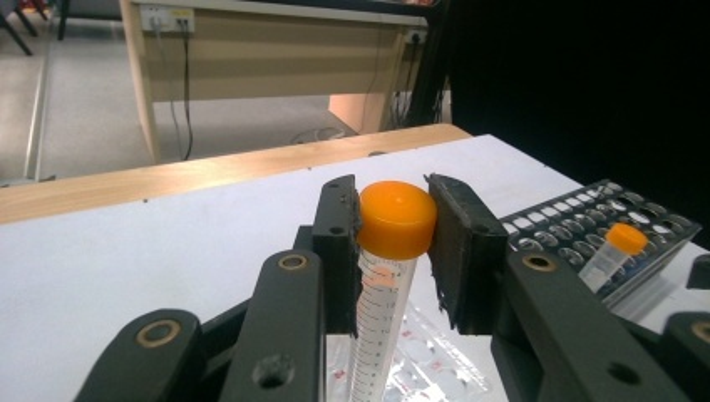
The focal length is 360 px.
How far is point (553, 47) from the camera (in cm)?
115.1
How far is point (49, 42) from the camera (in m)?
2.826
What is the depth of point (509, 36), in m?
1.288
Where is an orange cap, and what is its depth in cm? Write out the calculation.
Pixel: (397, 206)
Edges: (363, 218), (435, 222)
Span in the image = √((435 - 363)² + (222 - 218)²) = 72 px
Physical span ≈ 1.9 cm
Depth = focal length × physical span / span in the image = 360 × 1.9 / 72 = 9.5 cm
